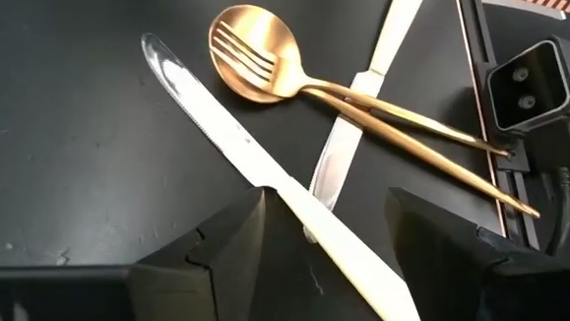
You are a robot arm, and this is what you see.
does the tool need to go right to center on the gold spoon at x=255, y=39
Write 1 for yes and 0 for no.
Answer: 0
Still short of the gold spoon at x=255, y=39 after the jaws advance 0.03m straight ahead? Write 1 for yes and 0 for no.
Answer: 1
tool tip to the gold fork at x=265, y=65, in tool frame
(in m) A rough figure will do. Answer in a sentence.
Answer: 0.03m to the left, 0.04m up and 0.07m forward to get there.
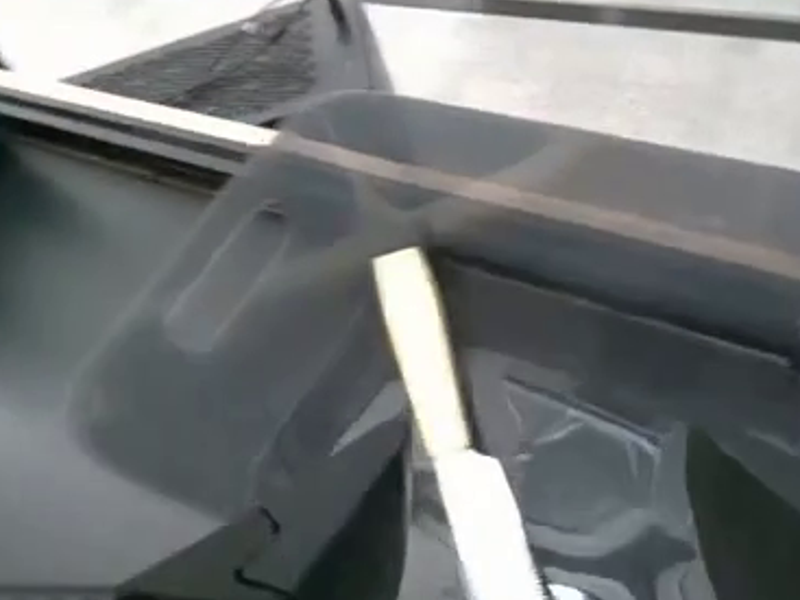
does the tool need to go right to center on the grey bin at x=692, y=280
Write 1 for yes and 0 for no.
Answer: 1
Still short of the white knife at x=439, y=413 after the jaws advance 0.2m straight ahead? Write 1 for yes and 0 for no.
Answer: 0
